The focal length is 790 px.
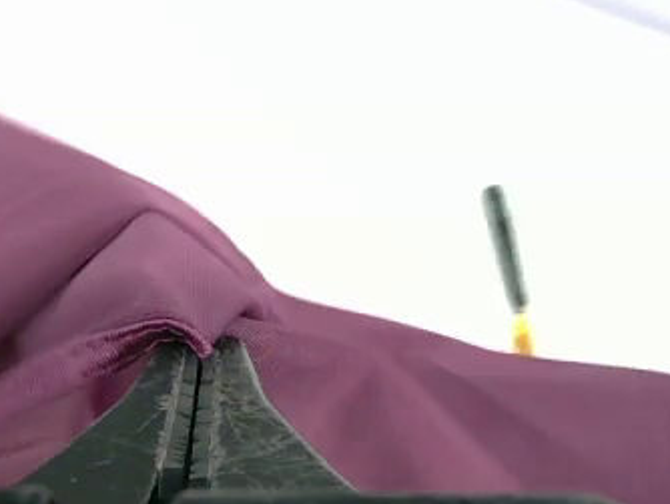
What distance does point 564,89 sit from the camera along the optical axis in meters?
0.58

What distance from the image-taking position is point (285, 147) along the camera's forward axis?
46.9cm

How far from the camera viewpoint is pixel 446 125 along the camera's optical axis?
0.53 metres

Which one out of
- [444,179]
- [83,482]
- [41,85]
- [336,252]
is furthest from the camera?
[444,179]

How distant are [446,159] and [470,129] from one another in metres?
0.03

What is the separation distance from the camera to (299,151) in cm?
47.3

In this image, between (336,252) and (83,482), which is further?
(336,252)

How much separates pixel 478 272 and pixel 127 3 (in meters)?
0.27

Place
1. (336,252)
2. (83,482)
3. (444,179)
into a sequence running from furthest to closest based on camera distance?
(444,179), (336,252), (83,482)

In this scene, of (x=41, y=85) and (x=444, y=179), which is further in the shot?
(x=444, y=179)

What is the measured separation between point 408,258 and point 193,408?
1.322ft

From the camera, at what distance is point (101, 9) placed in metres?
0.42

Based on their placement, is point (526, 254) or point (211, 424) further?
point (526, 254)

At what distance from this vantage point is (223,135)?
17.72 inches

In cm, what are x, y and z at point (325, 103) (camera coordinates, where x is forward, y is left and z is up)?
(48.5, 0.6, 9.1)

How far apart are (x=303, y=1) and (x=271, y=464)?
1.450ft

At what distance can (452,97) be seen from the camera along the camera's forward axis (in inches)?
20.92

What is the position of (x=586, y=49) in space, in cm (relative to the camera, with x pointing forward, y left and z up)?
(59.4, -18.0, 14.7)

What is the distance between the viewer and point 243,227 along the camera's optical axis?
0.45 m

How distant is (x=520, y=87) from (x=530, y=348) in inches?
7.03

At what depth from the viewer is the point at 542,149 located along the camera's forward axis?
22.14 inches

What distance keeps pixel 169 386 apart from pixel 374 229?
0.39 meters

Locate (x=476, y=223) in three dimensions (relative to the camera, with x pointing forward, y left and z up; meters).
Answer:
(0.527, -0.091, 0.018)
